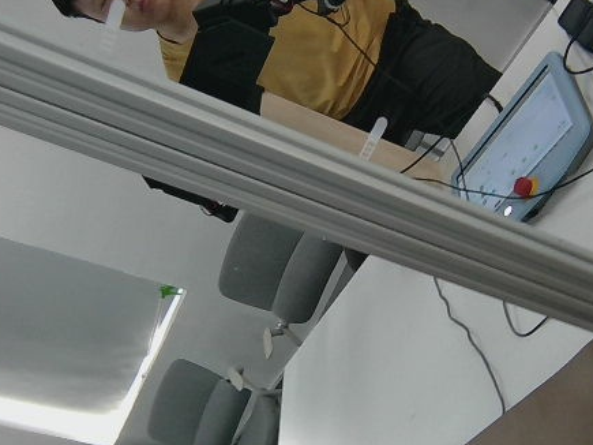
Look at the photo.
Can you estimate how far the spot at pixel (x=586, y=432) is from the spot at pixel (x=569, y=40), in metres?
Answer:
About 0.656 m
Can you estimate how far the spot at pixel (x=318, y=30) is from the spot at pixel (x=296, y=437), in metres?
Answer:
About 0.994 m
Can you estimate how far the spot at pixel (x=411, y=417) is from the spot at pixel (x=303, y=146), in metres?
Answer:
About 0.779 m
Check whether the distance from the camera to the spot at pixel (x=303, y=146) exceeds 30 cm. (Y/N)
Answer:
Y
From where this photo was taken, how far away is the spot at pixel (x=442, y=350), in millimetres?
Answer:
About 1055 mm
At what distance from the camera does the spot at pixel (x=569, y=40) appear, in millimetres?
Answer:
About 978 mm
